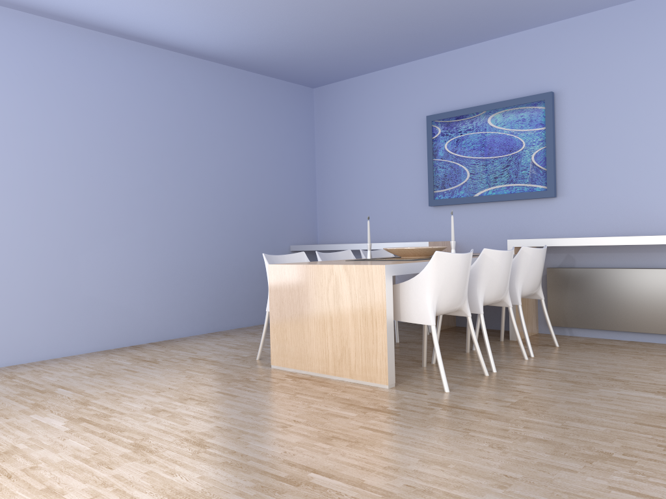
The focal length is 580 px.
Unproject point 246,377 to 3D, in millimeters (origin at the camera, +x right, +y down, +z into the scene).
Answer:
(-555, 828, 3717)

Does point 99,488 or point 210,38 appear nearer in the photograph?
point 99,488

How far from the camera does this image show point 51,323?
4.55m

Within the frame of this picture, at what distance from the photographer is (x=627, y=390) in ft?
10.4

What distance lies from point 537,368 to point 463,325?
6.16ft

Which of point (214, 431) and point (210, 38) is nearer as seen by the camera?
point (214, 431)

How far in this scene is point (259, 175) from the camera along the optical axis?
6.19 metres

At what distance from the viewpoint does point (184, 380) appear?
369cm

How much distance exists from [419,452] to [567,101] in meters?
3.70

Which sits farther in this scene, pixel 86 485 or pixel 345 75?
pixel 345 75

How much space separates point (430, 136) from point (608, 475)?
13.6 feet

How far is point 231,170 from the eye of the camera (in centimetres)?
592

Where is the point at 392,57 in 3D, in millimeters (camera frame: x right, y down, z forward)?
(596, -1926, 5779)

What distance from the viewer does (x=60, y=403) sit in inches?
127

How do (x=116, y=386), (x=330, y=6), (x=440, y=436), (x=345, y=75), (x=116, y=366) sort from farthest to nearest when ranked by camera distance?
(x=345, y=75), (x=330, y=6), (x=116, y=366), (x=116, y=386), (x=440, y=436)

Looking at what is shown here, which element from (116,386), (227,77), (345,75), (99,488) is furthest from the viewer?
(345,75)

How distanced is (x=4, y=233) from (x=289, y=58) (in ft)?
9.98

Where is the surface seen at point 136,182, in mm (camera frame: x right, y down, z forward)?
(-1741, -592, 5121)

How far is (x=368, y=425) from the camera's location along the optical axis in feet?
8.78

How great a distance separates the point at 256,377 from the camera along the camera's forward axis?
12.2 feet

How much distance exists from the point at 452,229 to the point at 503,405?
1500 millimetres

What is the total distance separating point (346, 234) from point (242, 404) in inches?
145

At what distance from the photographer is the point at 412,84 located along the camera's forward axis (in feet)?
19.5
